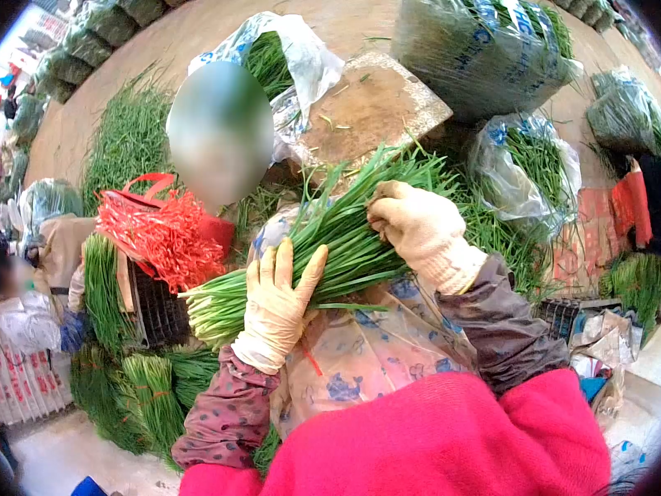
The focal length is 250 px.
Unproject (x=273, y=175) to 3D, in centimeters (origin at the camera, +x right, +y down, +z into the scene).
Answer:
(-20.8, -26.5, 89.1)

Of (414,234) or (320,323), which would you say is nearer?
(414,234)

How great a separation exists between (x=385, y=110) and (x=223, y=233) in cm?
64.0

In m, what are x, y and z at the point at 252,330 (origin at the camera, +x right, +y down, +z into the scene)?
(-0.099, 0.104, 0.300)

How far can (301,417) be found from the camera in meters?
0.29

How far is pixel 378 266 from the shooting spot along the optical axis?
0.34 metres

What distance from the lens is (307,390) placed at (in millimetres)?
298

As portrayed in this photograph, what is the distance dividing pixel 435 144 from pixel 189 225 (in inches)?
32.84

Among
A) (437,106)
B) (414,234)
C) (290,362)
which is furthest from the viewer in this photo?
(437,106)

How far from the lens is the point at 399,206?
258mm

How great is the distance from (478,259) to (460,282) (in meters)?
0.03

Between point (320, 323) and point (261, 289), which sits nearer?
point (261, 289)

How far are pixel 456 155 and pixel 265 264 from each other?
770mm

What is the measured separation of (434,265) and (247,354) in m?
0.24

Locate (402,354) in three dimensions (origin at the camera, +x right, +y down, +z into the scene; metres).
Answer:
(0.096, 0.142, 0.306)

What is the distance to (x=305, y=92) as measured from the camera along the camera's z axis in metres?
0.58

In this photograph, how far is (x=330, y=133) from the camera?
60.8cm

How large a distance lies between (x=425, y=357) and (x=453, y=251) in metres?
0.15

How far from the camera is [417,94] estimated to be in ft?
1.93

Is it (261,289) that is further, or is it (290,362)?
(290,362)

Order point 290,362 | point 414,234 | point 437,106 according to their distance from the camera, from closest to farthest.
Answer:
point 414,234
point 290,362
point 437,106

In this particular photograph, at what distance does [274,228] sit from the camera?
426mm

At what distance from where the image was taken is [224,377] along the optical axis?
270 mm
